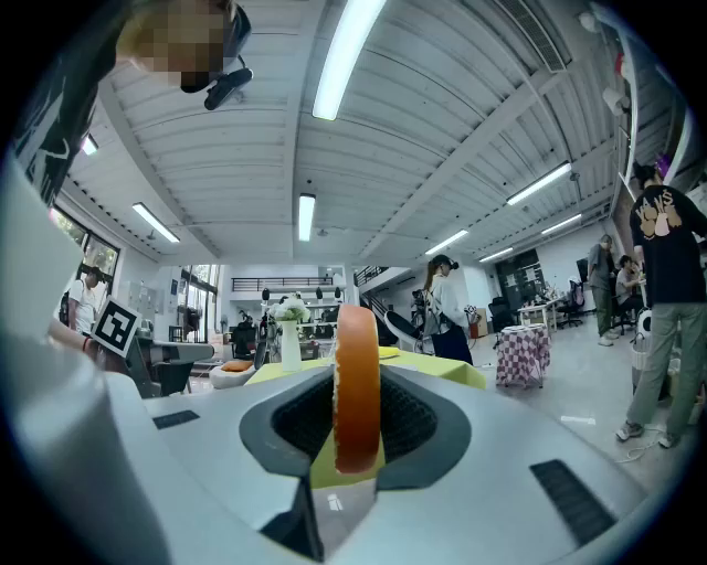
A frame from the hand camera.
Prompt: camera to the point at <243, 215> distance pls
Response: About 247.4 centimeters from the camera.

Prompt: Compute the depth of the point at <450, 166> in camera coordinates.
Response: Its depth is about 176.4 centimeters.

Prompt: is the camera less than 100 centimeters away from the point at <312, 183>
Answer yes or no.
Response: No.

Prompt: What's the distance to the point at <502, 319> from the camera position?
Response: Somewhere near 290.4 centimeters.

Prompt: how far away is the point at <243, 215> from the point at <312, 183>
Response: About 139.5 centimeters.

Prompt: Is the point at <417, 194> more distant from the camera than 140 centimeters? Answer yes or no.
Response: Yes.

